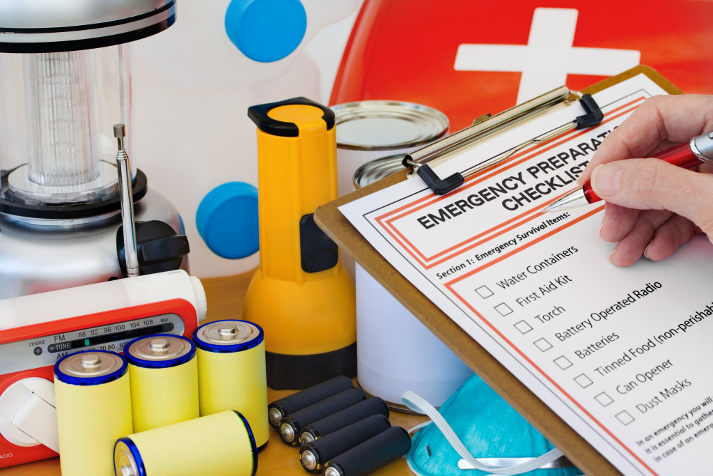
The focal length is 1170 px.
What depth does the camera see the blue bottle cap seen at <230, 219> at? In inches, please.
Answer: 30.3 in
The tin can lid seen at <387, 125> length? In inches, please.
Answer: 2.6 in
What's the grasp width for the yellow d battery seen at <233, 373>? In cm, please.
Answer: 3.4 cm
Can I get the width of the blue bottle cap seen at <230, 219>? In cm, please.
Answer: 5.0 cm
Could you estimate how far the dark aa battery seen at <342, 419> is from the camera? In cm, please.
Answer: 58.7 cm
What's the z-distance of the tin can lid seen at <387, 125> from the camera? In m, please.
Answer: 0.713 m
